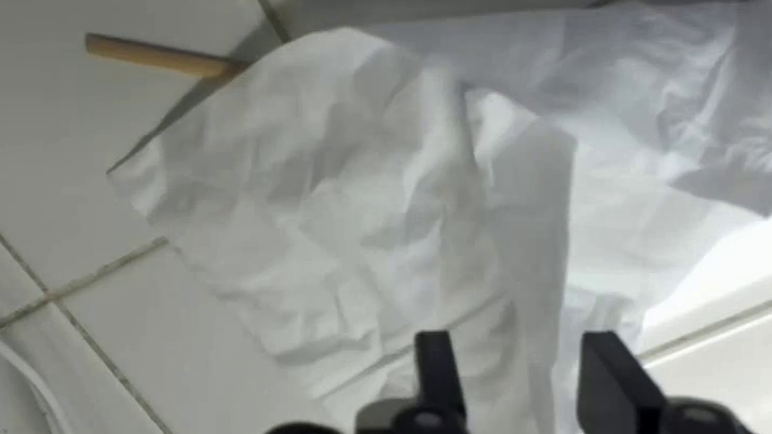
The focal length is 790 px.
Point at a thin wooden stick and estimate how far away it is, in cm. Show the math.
Pixel: (114, 48)
Edge pixels: (85, 43), (239, 73)
Size in the image = sqrt((239 - 85)^2 + (73 - 43)^2) = 157 px
Actual size ≈ 4.3 cm
Depth = focal length * actual size / size in the image = 790 * 4.3 / 157 = 21.6 cm
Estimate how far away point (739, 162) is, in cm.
20.8
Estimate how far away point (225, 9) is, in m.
0.215
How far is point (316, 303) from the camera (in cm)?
25.8
